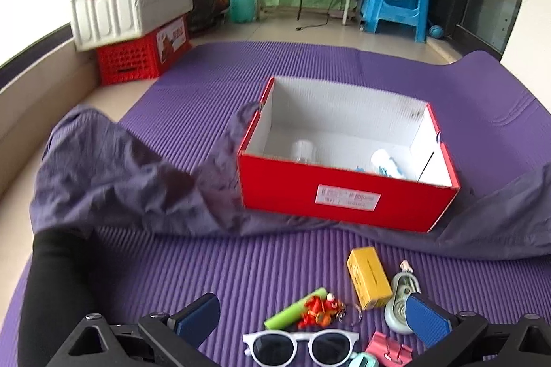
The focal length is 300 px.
Can you estimate how wide the yellow box seen at (367, 275) actually is, in cm? Digits only. 4.1
The red box seen at (346, 121) or the yellow box seen at (367, 275): which one is farther away from the camera? red box
How long is the yellow box seen at (367, 275) in reality, in cm? Digits only. 7.7
